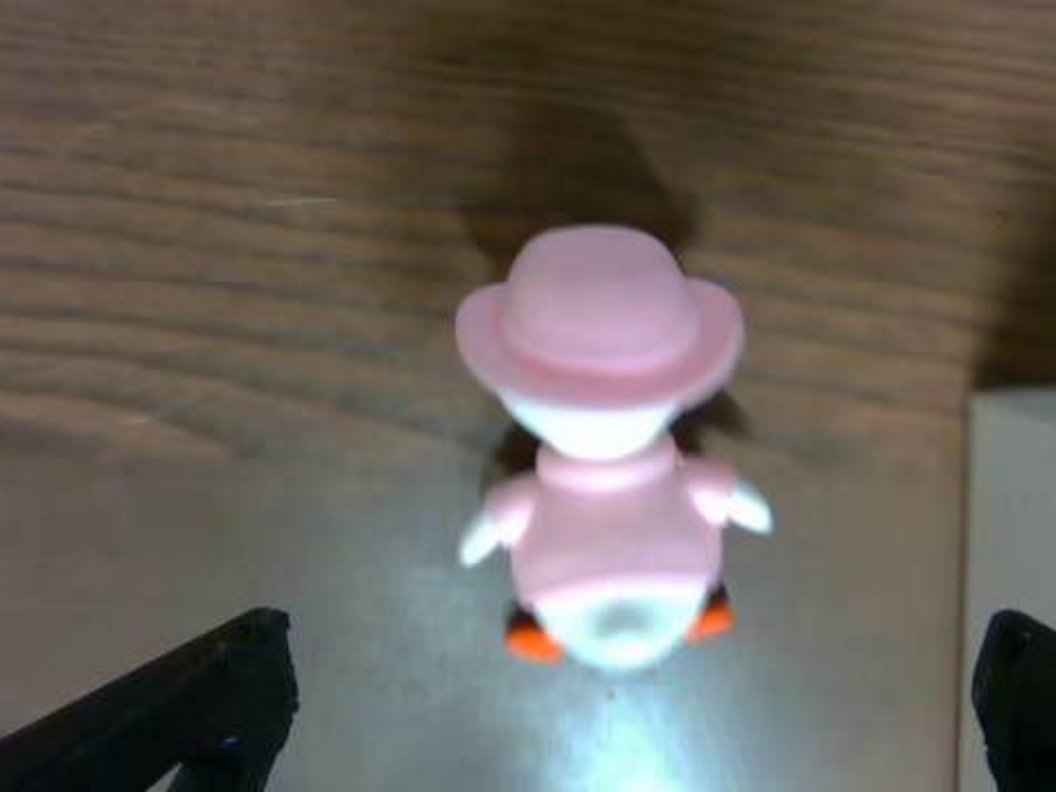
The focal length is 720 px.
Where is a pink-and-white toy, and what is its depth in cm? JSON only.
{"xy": [601, 339], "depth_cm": 15.0}
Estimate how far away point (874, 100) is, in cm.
19.9
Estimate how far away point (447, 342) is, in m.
0.196
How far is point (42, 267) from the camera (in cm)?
18.3
